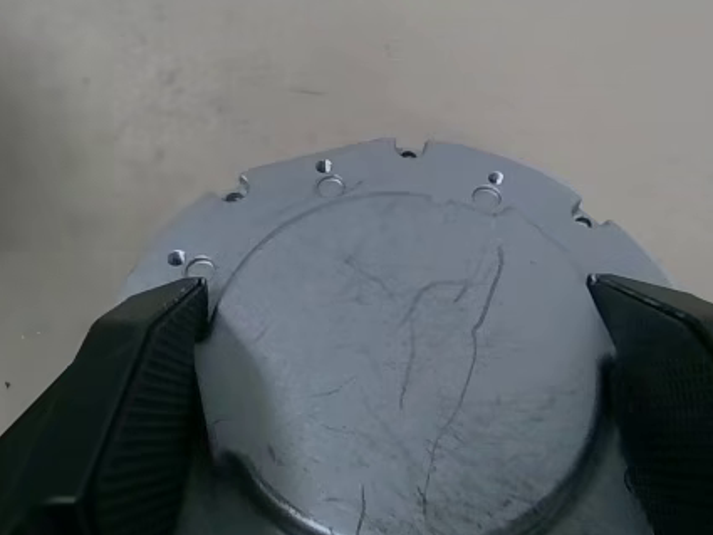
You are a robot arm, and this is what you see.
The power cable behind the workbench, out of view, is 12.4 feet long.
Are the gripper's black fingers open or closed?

Open, spread wide apart

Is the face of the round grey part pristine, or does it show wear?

It shows wear, with scratches and dark marks across its face.

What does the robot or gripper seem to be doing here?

It seems to be gripping, or getting ready to grip, a round grey metal part between its two fingers.

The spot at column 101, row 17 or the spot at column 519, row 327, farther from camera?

the spot at column 101, row 17

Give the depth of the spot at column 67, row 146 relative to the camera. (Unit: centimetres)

13.5 cm

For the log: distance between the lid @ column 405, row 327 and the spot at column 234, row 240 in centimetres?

3.0 cm

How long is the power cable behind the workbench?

The power cable behind the workbench is 12.4 feet long.

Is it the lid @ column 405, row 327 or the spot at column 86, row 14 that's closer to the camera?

the lid @ column 405, row 327

